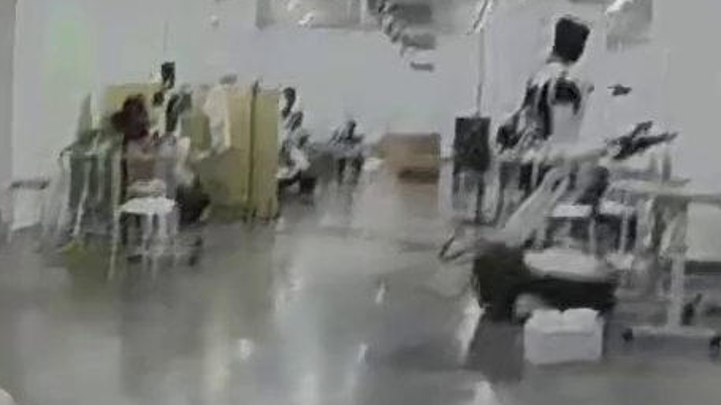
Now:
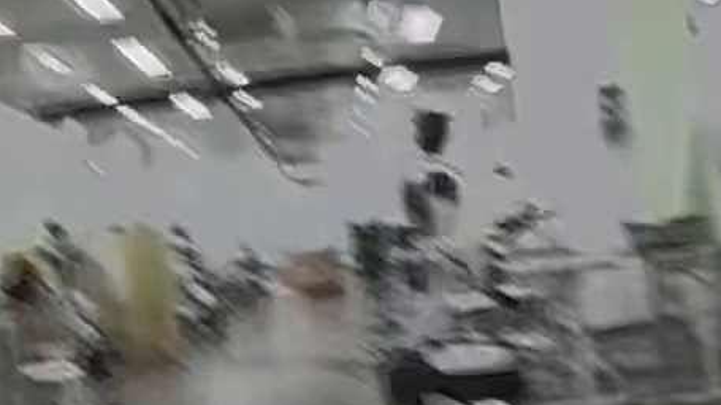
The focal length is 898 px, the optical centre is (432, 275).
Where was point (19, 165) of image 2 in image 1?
[142, 5]
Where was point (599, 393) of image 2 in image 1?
[683, 322]
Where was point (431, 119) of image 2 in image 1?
[570, 27]
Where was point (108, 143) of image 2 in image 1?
out of view
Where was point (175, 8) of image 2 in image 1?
out of view
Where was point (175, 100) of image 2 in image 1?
out of view
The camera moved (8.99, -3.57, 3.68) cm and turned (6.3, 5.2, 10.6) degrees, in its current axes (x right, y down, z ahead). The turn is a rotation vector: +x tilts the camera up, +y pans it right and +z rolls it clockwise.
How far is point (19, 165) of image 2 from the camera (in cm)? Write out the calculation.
Match in image 1: (142, 5)
Lens distortion: too large to triangulate
Depth ≈ 691.5 cm
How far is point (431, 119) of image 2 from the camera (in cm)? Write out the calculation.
Match in image 1: (570, 27)
Lens distortion: too large to triangulate
Depth ≈ 451.9 cm
